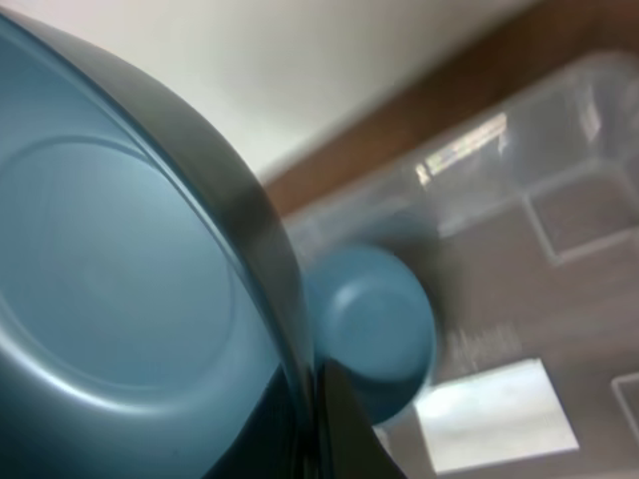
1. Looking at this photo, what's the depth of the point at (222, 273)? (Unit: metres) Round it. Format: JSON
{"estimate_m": 0.13}
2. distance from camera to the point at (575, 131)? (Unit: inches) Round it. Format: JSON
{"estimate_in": 14}
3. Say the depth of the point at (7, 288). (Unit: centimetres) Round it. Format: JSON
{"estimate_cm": 14}
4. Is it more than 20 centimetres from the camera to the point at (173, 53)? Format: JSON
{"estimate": true}
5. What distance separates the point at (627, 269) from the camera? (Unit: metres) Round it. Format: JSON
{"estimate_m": 0.35}
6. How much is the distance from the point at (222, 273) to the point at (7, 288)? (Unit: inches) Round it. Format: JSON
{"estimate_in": 3}
